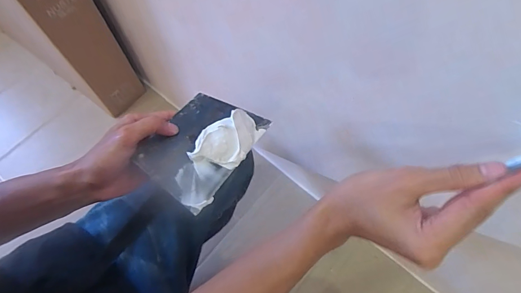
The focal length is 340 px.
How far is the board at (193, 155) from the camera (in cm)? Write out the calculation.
Endpoints: (231, 104), (165, 190)
Actual size ≈ 12.3 cm
Apparent size = √((231 − 165)² + (190 − 104)²) = 108 px
Depth = focal length × actual size ÷ apparent size = 340 × 12.3 ÷ 108 = 38.7 cm
